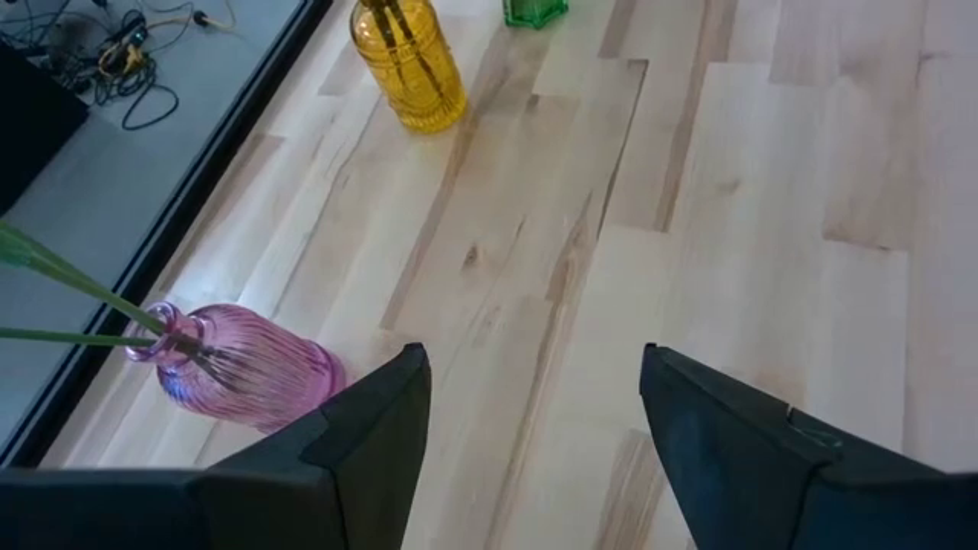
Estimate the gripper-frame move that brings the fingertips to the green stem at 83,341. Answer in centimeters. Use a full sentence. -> It's 18.9 cm left, 4.3 cm down and 9.4 cm forward in the gripper's frame.
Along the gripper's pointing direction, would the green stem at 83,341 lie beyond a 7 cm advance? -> Yep.
